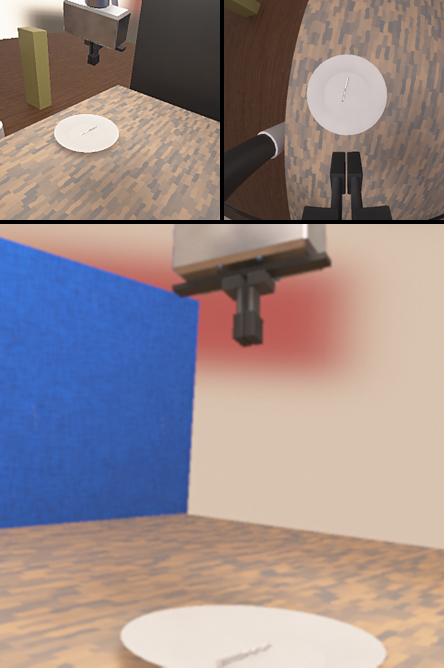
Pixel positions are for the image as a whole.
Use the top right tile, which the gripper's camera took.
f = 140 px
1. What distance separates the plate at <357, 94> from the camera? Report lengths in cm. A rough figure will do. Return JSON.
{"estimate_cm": 31}
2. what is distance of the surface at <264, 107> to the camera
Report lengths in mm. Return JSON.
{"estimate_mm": 1309}
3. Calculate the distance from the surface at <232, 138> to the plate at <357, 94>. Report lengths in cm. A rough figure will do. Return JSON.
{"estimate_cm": 199}
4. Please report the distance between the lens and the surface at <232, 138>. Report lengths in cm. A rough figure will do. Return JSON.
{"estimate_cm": 154}
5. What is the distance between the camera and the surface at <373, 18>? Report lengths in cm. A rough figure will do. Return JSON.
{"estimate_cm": 27}
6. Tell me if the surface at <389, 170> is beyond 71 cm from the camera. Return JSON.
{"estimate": false}
